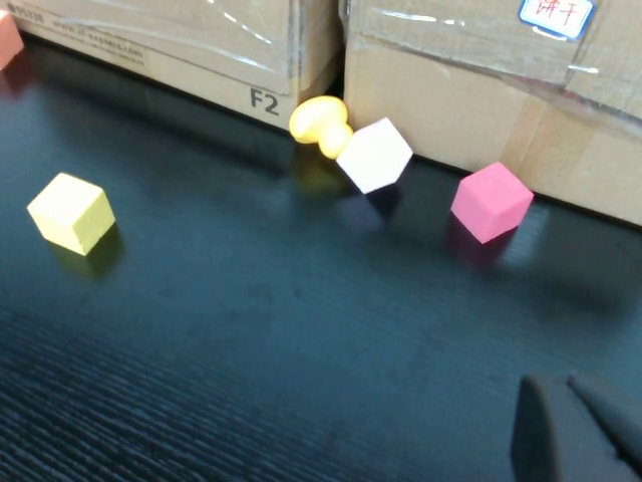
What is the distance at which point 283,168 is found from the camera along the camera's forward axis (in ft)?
1.574

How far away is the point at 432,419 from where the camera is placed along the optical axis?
1.189ft

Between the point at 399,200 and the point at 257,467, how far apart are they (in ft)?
0.731

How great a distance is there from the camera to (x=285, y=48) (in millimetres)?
422

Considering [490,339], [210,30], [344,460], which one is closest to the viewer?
[344,460]

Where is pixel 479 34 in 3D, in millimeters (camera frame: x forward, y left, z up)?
(385, -101, 138)

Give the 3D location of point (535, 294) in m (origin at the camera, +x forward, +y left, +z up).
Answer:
(0.417, -0.147, -0.028)

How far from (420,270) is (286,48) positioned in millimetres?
180

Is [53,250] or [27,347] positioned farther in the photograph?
[53,250]

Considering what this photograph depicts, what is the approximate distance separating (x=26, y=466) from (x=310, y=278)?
0.202 m

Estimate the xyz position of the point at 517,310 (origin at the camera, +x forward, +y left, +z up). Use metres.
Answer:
(0.409, -0.132, -0.038)

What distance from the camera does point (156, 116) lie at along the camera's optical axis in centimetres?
50.9

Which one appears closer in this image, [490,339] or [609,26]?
[609,26]

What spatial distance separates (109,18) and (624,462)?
49.1 cm

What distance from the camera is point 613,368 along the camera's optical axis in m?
0.386

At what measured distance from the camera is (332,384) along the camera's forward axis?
374mm

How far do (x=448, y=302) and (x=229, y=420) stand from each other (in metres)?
0.163

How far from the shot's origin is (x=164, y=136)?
49.6 cm

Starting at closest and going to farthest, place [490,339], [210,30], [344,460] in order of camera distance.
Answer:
[344,460] < [490,339] < [210,30]

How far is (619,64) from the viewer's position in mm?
364

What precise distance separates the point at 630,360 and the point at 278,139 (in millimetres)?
303

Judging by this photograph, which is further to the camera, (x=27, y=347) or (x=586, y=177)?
(x=586, y=177)

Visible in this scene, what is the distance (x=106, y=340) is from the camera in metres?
0.387
